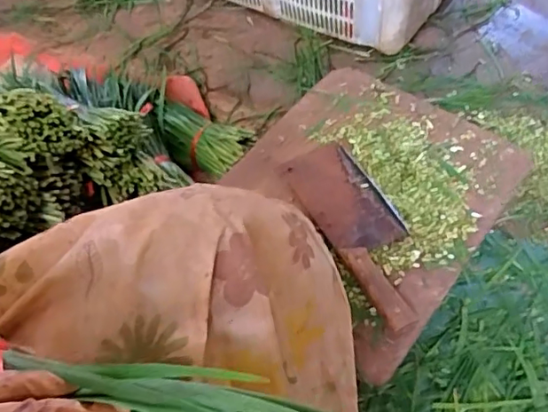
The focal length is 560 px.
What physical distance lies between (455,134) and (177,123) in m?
0.464

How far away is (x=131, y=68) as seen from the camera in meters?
1.163

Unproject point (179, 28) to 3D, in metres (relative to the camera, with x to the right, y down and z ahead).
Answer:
(-0.208, -0.389, 1.234)

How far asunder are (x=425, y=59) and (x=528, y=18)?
301mm

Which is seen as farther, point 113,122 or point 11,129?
point 113,122

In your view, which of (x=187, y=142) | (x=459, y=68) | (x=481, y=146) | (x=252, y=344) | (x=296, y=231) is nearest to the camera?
(x=252, y=344)

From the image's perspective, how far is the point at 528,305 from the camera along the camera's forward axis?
2.664ft

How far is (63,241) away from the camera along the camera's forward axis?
0.393m

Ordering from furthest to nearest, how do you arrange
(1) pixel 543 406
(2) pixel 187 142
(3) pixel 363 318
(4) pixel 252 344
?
1. (2) pixel 187 142
2. (1) pixel 543 406
3. (3) pixel 363 318
4. (4) pixel 252 344

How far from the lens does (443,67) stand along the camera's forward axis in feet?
3.741

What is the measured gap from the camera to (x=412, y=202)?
734 millimetres

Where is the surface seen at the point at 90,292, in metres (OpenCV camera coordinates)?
(-0.123, 0.058, 0.376)

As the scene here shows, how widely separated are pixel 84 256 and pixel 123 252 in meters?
0.027

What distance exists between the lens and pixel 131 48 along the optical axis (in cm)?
121.3

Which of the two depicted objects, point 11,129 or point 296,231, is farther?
point 11,129

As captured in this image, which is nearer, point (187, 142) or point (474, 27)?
point (187, 142)

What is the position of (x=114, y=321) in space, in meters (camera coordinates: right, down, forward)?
(-0.103, 0.075, 0.361)

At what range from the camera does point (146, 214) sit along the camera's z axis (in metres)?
0.387

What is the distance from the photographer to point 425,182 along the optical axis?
749 mm

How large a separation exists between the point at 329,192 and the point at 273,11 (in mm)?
638

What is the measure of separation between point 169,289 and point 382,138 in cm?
51.4

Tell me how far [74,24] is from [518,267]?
1.050 metres

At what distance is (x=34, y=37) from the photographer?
4.109 ft
